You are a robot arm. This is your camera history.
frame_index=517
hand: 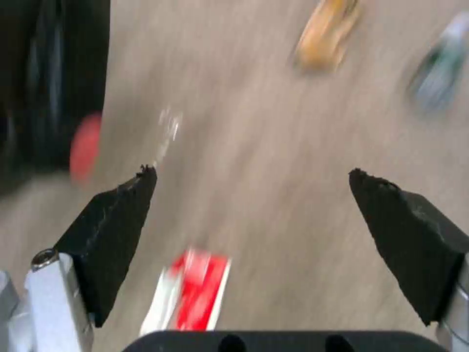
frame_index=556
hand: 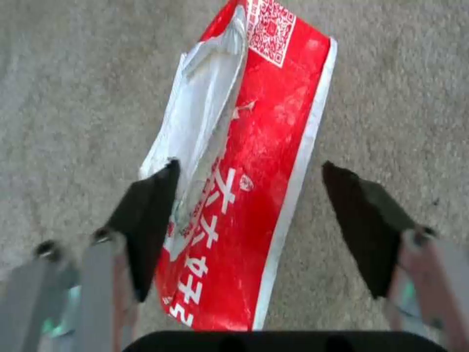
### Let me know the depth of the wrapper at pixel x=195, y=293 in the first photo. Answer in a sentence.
In camera coordinates, the wrapper at pixel x=195, y=293 in the first photo has a depth of 13.7 inches.

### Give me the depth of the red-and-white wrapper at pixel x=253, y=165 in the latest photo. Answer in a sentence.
Looking through the camera, the red-and-white wrapper at pixel x=253, y=165 in the latest photo is about 5.8 inches away.

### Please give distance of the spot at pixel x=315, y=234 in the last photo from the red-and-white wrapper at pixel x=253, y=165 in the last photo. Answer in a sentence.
The actual distance between the spot at pixel x=315, y=234 in the last photo and the red-and-white wrapper at pixel x=253, y=165 in the last photo is close to 2.2 inches.

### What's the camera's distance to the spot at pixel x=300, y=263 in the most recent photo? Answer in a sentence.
From where the picture was taken, the spot at pixel x=300, y=263 in the most recent photo is about 6.2 inches away.

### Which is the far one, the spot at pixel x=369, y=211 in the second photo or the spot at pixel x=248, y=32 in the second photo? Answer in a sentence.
Ranking the spot at pixel x=369, y=211 in the second photo and the spot at pixel x=248, y=32 in the second photo by depth, the farther comes out as the spot at pixel x=248, y=32 in the second photo.

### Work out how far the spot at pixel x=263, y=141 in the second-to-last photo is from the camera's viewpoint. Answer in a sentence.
The estimated depth of the spot at pixel x=263, y=141 in the second-to-last photo from the camera is 17.0 inches.

